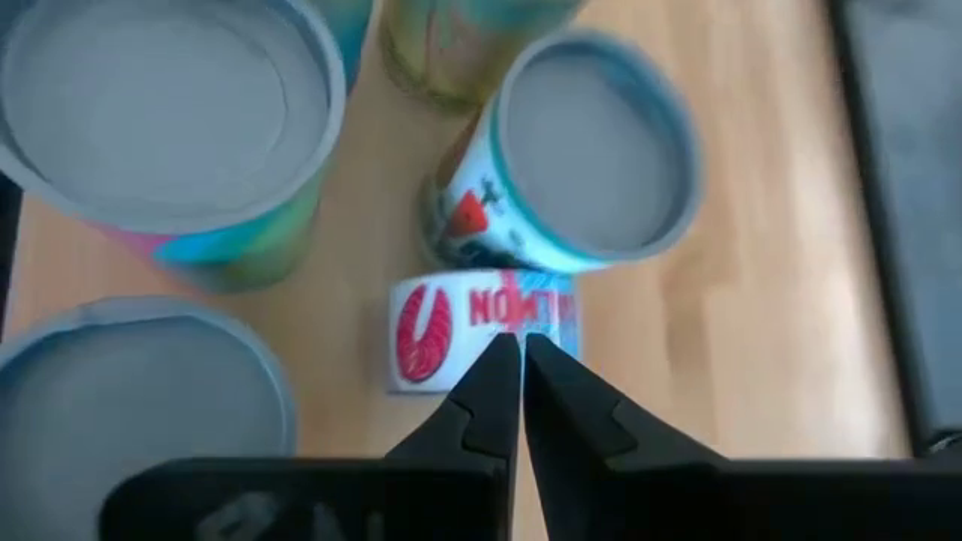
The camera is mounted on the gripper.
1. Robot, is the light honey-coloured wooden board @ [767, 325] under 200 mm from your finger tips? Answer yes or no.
no
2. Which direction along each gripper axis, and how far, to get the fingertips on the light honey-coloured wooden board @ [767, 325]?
257 mm to the right, 153 mm down, 314 mm forward
